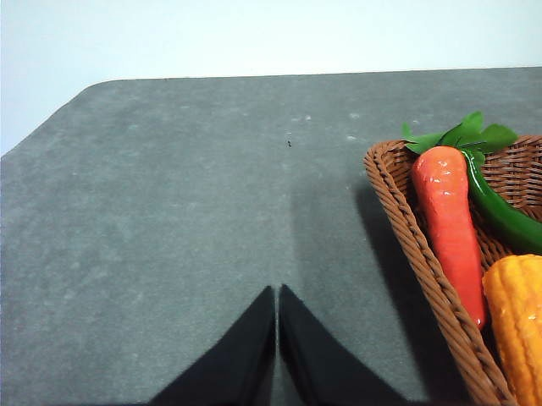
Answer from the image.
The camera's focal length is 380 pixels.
The spot at (464,183) nearer to the lens than the spot at (512,153)?
Yep
Please report the distance between the lens and the spot at (68,245). (in mm) Just the number.
327
How far away does the spot at (478,146) sit from the point where this was shot, in mm? Just the number.
319
